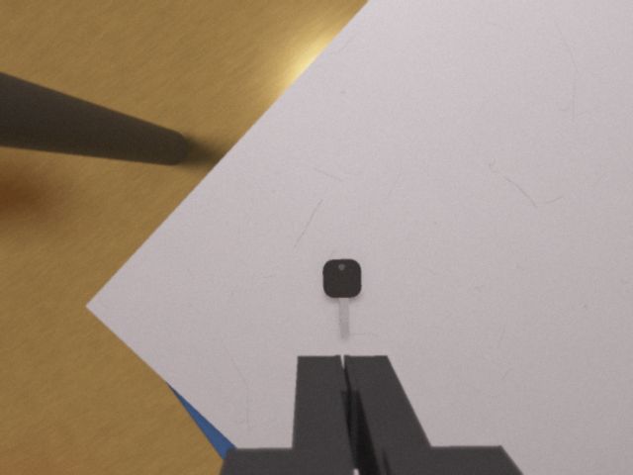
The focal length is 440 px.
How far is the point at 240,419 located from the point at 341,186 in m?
0.151

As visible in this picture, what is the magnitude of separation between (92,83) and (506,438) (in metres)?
1.180

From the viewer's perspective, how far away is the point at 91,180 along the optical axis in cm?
112.0

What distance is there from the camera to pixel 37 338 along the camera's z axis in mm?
1178

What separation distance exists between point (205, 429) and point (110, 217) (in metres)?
0.993

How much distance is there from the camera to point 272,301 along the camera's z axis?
0.832ft

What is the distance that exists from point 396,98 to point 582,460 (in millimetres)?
235

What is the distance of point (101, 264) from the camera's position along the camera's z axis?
114.5cm

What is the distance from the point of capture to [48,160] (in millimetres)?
1119

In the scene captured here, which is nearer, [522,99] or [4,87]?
[522,99]

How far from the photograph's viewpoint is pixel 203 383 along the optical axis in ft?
0.858

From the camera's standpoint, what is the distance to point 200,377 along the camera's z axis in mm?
261

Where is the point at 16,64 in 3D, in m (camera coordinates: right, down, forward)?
(-0.749, -0.431, 1.093)

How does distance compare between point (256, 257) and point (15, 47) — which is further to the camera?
point (15, 47)

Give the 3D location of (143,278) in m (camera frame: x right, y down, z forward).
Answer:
(-0.101, 0.024, 0.255)

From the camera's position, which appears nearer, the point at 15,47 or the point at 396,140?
the point at 396,140

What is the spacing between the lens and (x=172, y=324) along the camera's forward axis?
0.258 m

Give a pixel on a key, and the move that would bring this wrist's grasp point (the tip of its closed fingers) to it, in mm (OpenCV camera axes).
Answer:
(342, 286), offset (7, -17, 118)
